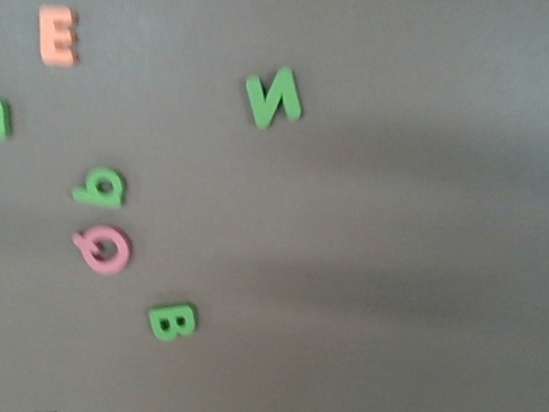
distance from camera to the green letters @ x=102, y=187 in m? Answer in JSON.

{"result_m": 0.363}

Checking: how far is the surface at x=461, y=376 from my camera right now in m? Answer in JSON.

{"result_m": 0.399}

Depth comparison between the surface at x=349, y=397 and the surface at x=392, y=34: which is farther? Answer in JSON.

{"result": "surface at x=349, y=397"}

